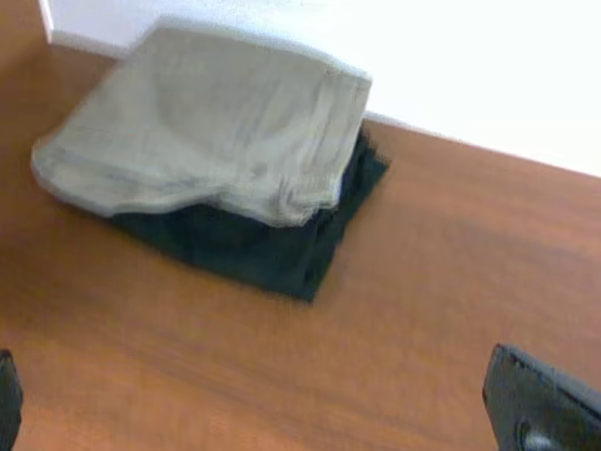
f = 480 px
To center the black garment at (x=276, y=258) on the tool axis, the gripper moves 17 mm to the right and 155 mm down.
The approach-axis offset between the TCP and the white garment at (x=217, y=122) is 414 mm.
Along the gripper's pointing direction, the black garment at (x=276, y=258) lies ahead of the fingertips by 286 mm.
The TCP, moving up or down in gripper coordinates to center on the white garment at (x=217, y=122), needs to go 71 mm down.
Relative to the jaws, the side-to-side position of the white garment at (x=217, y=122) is 41 mm to the left.
